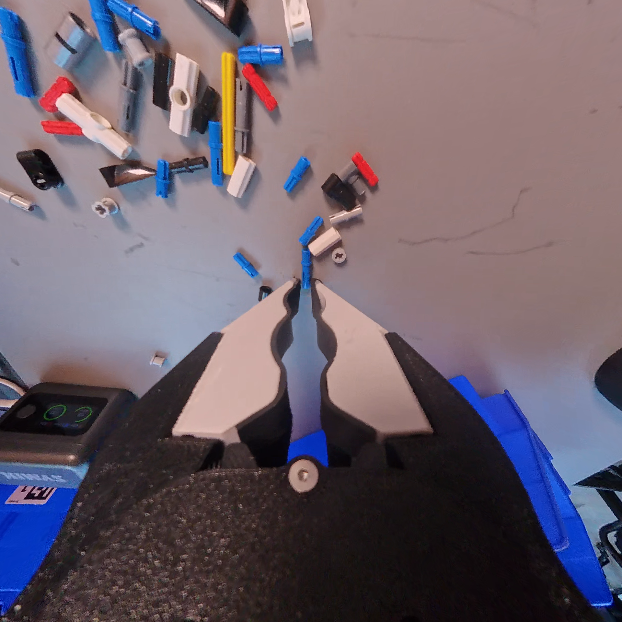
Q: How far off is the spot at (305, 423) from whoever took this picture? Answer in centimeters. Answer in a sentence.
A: In camera coordinates, the spot at (305, 423) has a depth of 24.6 centimeters.
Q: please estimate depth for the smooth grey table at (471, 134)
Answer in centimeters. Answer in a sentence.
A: In camera coordinates, the smooth grey table at (471, 134) has a depth of 11.0 centimeters.
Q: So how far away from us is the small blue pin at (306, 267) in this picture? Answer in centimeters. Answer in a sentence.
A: The estimated depth of the small blue pin at (306, 267) from the camera is 14.3 centimeters.
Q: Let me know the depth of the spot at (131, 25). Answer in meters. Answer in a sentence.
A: The camera sees the spot at (131, 25) at a depth of 0.091 meters.
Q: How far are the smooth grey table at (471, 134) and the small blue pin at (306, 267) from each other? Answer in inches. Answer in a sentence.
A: The direct distance between the smooth grey table at (471, 134) and the small blue pin at (306, 267) works out to 3.6 inches.
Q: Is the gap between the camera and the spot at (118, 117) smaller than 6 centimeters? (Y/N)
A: N
